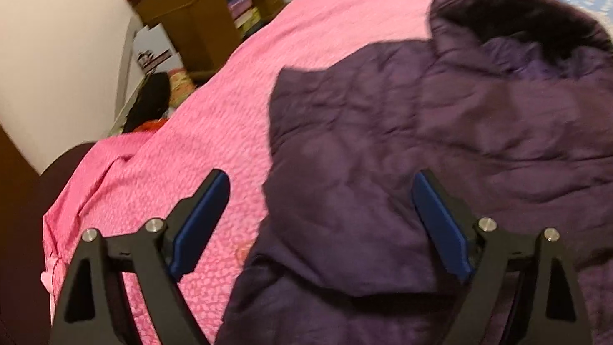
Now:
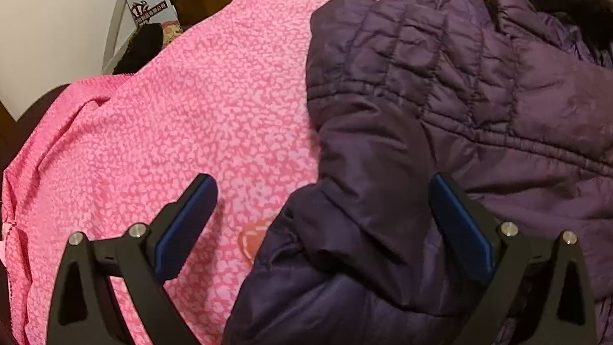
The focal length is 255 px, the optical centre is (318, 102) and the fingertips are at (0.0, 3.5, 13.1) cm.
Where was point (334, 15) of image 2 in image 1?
[293, 87]
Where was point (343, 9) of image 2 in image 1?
[299, 82]
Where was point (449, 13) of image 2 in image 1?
[394, 67]
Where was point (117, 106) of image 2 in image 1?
[143, 164]
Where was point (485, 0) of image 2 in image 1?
[432, 42]
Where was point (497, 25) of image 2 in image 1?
[437, 69]
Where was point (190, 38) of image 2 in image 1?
[194, 105]
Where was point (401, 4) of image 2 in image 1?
[349, 67]
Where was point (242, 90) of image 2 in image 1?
[235, 149]
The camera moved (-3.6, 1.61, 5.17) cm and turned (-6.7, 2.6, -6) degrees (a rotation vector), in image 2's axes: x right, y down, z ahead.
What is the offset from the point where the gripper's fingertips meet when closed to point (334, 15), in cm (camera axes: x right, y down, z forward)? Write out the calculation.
In image 1: (293, 87)
Lens distortion: small
Corrected for the turn = (293, 87) rotated by (6.7, -2.6, 6) degrees = (284, 53)
Parallax in x = 284 - 334 = -50 px
Pixels from centre = 284 - 318 = -34 px
Depth = (focal length * move right - pixels from centre * move ahead) / parallax = (255 * (-3.6) - (-34) * 5.17) / (-50) = (-918 - (-175.78)) / (-50) = -742.22 / (-50) = 14.8 cm
Right of the camera ~ 0.9 cm
Down from the camera ~ -5.3 cm
From the fingertips = (right, down, depth) - fingertips = (0.9, -5.3, 14.8) - (0.0, 3.5, 13.1) = (0.9, -8.8, 1.7) cm
Would closing now pinch that exact spot? no
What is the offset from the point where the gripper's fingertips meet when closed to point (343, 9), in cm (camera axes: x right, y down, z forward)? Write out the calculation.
In image 1: (299, 82)
Lens distortion: small
Corrected for the turn = (299, 82) rotated by (6.7, -2.6, 6) degrees = (291, 49)
Parallax in x = 291 - 343 = -52 px
Pixels from centre = 291 - 318 = -27 px
Depth = (focal length * move right - pixels from centre * move ahead) / parallax = (255 * (-3.6) - (-27) * 5.17) / (-52) = (-918 - (-139.59)) / (-52) = -778.41 / (-52) = 15.0 cm
Right of the camera ~ 1.5 cm
Down from the camera ~ -5.8 cm
From the fingertips = (right, down, depth) - fingertips = (1.5, -5.8, 15.0) - (0.0, 3.5, 13.1) = (1.5, -9.3, 1.9) cm
Would closing now pinch that exact spot? no
